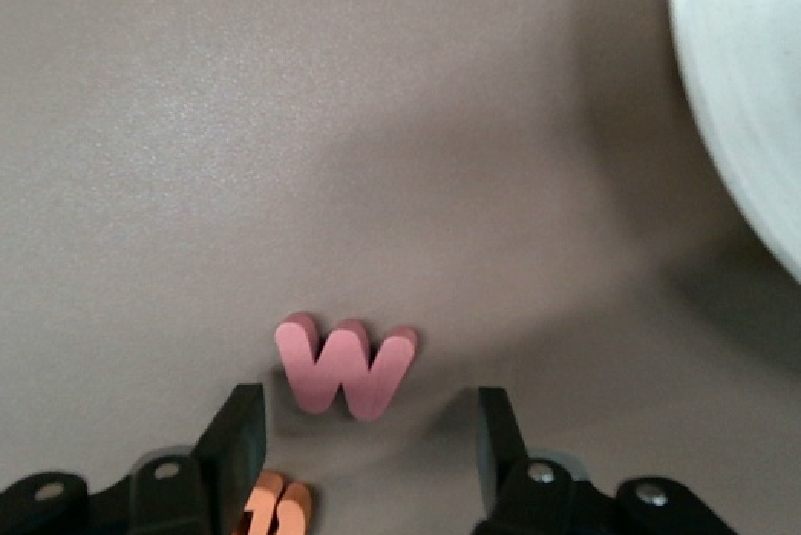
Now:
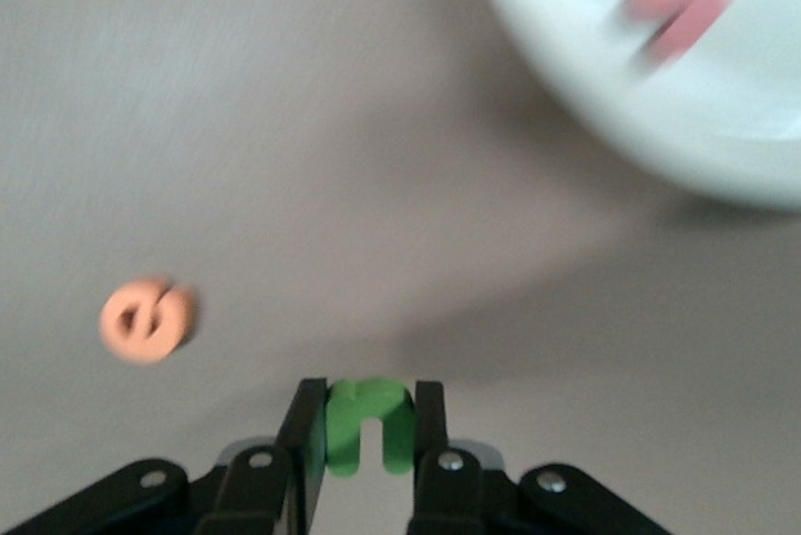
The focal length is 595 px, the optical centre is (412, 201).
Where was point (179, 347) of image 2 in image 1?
out of view
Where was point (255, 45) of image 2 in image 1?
[394, 216]
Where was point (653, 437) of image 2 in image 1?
out of view
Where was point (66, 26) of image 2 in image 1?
[181, 197]
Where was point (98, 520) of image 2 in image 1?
on the gripper
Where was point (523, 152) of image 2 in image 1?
[707, 335]
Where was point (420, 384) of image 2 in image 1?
on the gripper
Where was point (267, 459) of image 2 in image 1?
on the gripper
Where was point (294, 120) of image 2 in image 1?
[438, 299]
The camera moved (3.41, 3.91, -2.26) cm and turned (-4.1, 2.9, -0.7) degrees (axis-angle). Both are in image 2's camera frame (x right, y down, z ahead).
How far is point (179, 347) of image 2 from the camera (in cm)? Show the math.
Same point in image 1: out of view, so can't triangulate
Estimated depth ≈ 19.5 cm
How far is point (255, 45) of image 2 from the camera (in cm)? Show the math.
Same point in image 1: (394, 216)
Lens distortion: small
Corrected for the turn = (394, 216) rotated by (4.1, -2.9, 0.7) degrees = (364, 173)
Parallax in y = 173 - 45 = 128 px
Pixels from centre = 173 - 201 = -28 px
Depth = (focal length * move down - pixels from centre * move ahead) / parallax = (595 * 3.91 - (-28) * (-2.26)) / 128 = (2326.45 - 63.28) / 128 = 2263.17 / 128 = 17.7 cm
